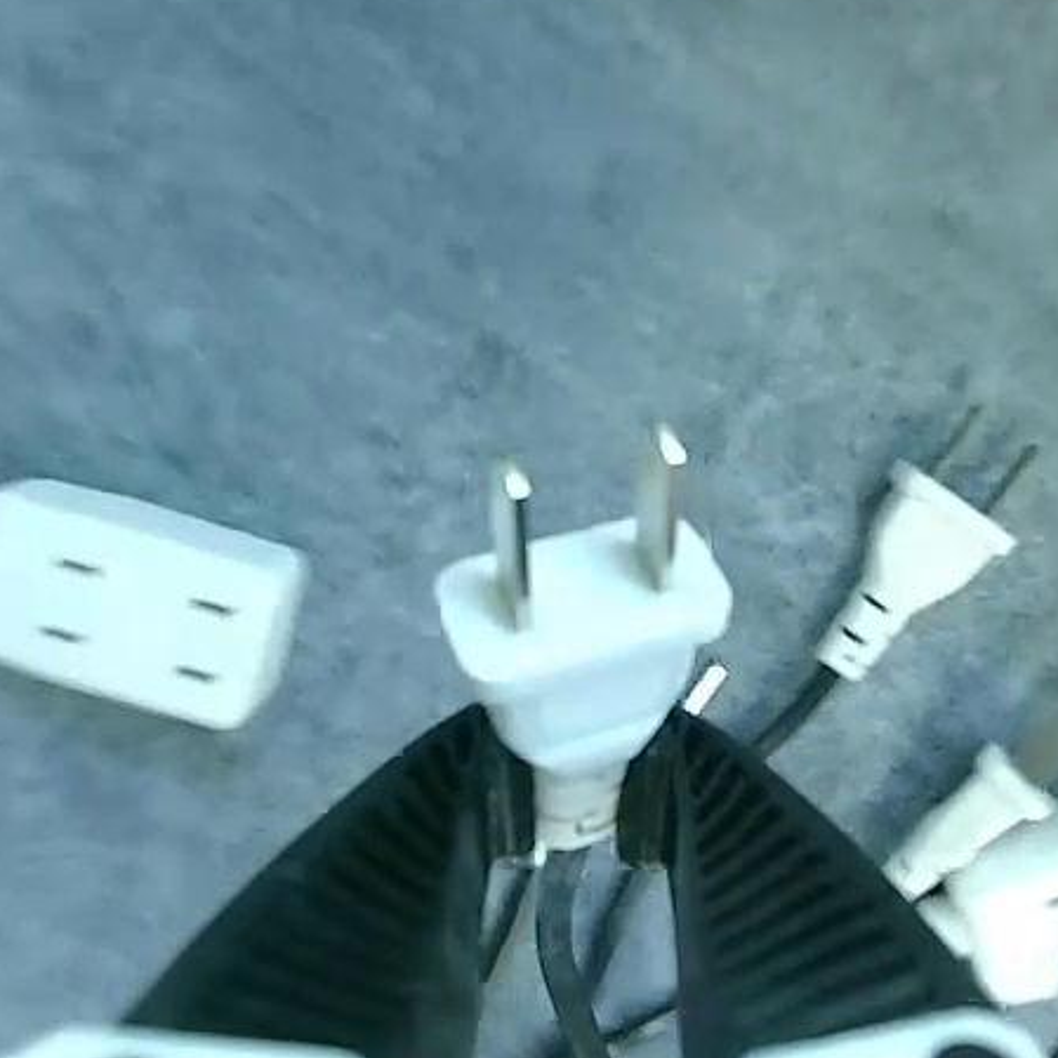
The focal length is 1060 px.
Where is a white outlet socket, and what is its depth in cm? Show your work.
Pixel: (118, 602)
Opposite edges: (80, 688), (135, 501)
Span in pixels = √((135 − 80)² + (688 − 501)²) = 195 px
True span ≈ 3.1 cm
Distance = focal length × true span / span in pixels = 1060 × 3.1 / 195 = 16.9 cm
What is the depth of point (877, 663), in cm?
20.1
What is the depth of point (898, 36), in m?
0.180
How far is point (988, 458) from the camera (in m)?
0.195
